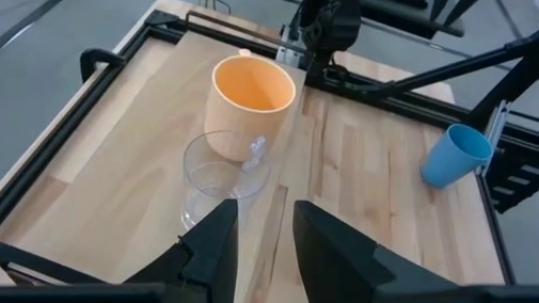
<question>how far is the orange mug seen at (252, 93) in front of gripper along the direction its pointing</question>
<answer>Roughly 29.3 centimeters.</answer>
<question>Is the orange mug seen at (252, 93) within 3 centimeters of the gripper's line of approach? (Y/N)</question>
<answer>Y.</answer>
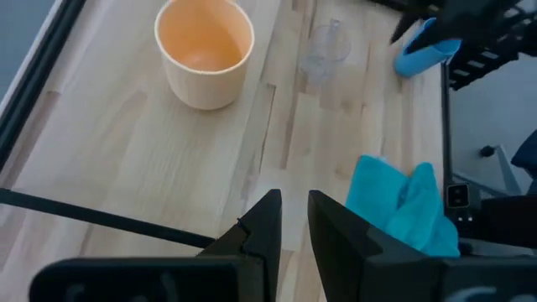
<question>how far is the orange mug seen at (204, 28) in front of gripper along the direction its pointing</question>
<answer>Roughly 20.1 centimeters.</answer>
